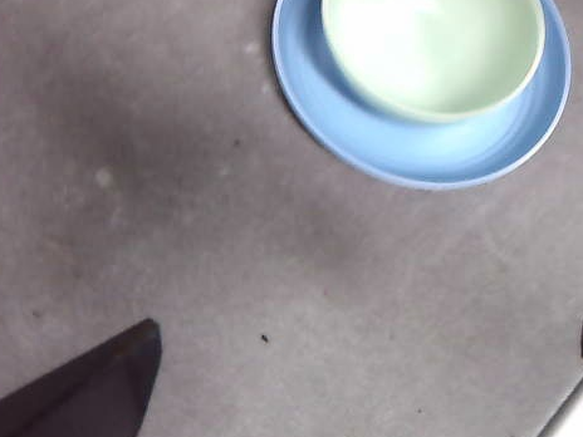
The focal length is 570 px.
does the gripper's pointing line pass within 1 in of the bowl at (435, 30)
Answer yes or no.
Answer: No
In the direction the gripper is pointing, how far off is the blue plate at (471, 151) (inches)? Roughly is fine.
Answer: 10 in
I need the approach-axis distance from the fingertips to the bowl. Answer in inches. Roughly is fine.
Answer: 12 in
